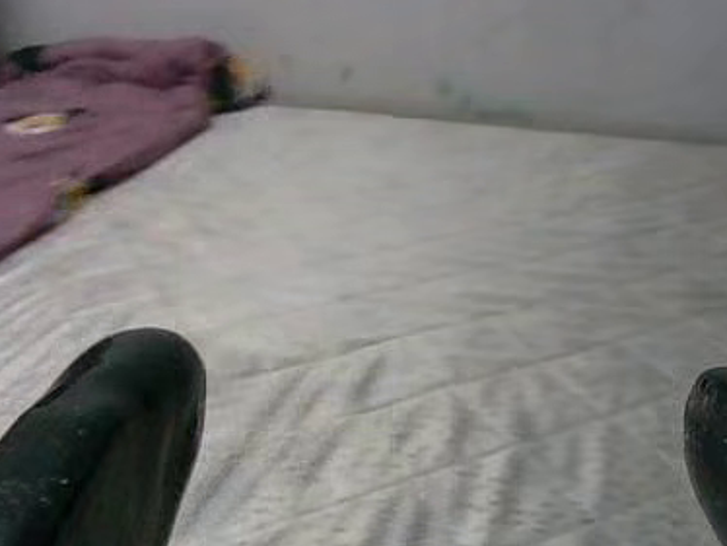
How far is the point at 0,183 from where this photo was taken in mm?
1134

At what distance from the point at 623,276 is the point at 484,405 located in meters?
0.30

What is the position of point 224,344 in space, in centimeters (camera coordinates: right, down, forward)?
(-13.8, 7.2, 79.1)

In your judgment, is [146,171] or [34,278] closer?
[34,278]

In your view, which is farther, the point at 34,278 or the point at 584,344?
the point at 34,278

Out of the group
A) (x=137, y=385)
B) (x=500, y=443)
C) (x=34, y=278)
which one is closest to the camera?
(x=137, y=385)

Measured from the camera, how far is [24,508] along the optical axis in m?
0.06

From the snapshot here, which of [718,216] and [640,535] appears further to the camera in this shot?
[718,216]

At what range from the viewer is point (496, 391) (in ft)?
2.33

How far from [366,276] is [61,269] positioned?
14.28 inches

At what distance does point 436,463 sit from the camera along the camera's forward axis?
24.60 inches

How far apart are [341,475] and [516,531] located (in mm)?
145

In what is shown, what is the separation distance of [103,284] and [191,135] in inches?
20.93

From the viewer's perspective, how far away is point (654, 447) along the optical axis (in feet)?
2.08

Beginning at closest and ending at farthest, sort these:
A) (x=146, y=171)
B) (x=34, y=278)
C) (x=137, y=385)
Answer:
(x=137, y=385) < (x=34, y=278) < (x=146, y=171)

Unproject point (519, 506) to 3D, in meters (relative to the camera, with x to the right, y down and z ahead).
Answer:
(0.118, 0.176, 0.579)

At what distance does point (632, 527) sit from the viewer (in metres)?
0.56

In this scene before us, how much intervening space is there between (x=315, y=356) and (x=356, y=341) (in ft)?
0.16

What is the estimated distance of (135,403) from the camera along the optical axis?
0.08 metres

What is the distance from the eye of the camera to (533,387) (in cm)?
71.2

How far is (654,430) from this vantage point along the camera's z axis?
65.3cm

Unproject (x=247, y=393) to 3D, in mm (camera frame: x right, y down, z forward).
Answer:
(-105, 110, 718)

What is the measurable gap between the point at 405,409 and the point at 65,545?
2.093 ft
